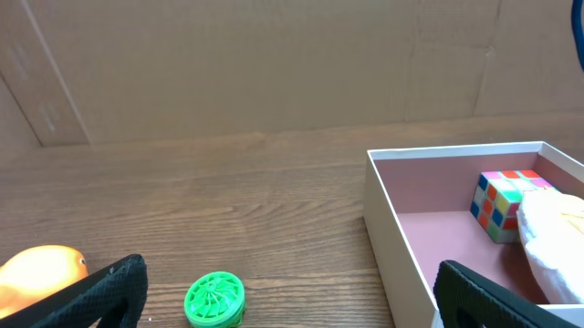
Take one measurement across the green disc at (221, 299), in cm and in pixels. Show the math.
Actual size ~ 5.0 cm
Edge pixels: (185, 299), (244, 299)
Size in the image = 244 - 185 = 59 px
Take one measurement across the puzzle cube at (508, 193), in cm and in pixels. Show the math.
Actual size ~ 7.7 cm
Edge pixels: (485, 230), (524, 170)
Size in the image = sqrt((524 - 485)**2 + (230 - 170)**2) = 72 px
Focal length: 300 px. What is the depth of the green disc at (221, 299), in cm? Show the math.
Depth = focal length * actual size / size in the image = 300 * 5.0 / 59 = 25.4 cm
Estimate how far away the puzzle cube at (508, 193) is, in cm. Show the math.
Depth = focal length * actual size / size in the image = 300 * 7.7 / 72 = 32.1 cm
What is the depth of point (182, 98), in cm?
56.4
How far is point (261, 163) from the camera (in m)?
0.493
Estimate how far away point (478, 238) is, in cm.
32.1
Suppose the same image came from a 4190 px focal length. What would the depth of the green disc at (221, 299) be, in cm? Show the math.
Depth = focal length * actual size / size in the image = 4190 * 5.0 / 59 = 355.1 cm
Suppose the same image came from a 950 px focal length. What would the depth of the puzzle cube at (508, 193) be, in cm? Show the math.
Depth = focal length * actual size / size in the image = 950 * 7.7 / 72 = 101.6 cm
